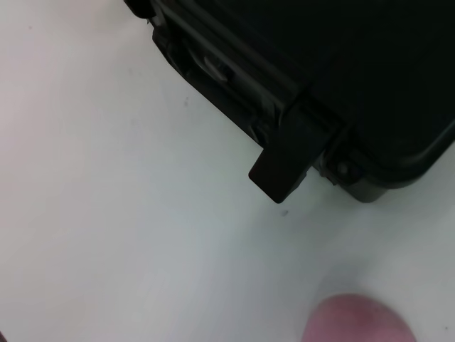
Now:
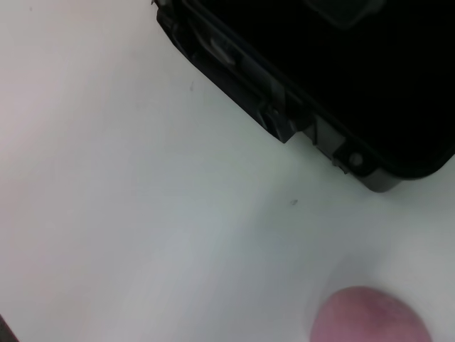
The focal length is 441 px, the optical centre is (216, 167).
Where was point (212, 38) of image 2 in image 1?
[205, 57]
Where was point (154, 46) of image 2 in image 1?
[149, 64]
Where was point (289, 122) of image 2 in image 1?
[279, 134]
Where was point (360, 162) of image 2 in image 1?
[346, 171]
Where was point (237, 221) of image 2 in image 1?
[230, 231]
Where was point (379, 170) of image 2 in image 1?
[364, 179]
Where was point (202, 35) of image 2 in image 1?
[196, 54]
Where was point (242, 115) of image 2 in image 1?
[234, 129]
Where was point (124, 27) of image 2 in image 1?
[120, 46]
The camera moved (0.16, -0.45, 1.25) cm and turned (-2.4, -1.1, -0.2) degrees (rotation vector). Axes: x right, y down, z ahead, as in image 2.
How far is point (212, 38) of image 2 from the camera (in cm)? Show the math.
In image 1: (205, 57)
Lens distortion: small
Corrected for the turn = (205, 57) rotated by (2.4, 1.1, 0.2) degrees = (214, 37)
Shift in x = 214 − 212 = 2 px, too small to triangulate
Depth by eye ≈ 26.7 cm
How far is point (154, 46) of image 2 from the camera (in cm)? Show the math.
In image 1: (149, 64)
Lens distortion: small
Corrected for the turn = (149, 64) rotated by (2.4, 1.1, 0.2) degrees = (157, 44)
Shift in x = 157 − 154 = 3 px, too small to triangulate
Depth by eye ≈ 35.5 cm
